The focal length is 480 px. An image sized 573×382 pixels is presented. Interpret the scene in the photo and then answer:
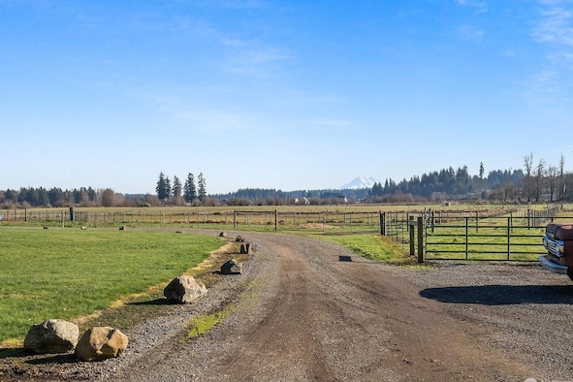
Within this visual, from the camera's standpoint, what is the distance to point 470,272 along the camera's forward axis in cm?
1542

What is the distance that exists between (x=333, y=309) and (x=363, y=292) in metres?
2.26

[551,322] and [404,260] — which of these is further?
[404,260]

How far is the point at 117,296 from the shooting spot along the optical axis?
11542 mm

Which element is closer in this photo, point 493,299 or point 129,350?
point 129,350

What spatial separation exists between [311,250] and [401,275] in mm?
8573

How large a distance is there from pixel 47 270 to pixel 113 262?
8.11ft

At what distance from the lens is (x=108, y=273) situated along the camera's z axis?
14967 millimetres

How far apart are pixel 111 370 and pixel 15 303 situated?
5.31 metres

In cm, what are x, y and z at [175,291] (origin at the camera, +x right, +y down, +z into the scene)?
(-260, 235, 1115)

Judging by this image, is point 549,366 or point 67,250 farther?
point 67,250

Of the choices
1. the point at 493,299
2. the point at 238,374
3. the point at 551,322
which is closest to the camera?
the point at 238,374

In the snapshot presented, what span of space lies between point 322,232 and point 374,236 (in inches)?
308

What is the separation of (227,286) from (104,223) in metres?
44.7

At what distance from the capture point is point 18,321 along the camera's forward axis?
349 inches

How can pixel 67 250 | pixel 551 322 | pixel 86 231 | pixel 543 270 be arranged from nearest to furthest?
pixel 551 322
pixel 543 270
pixel 67 250
pixel 86 231

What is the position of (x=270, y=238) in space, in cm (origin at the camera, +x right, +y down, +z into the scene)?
(-103, 313, 3175)

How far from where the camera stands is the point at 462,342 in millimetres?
7623

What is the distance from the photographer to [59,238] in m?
29.6

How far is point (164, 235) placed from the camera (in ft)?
112

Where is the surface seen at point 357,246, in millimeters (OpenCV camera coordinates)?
(3599, 2843, 24345)

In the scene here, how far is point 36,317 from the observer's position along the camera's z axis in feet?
30.4

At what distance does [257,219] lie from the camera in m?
68.8
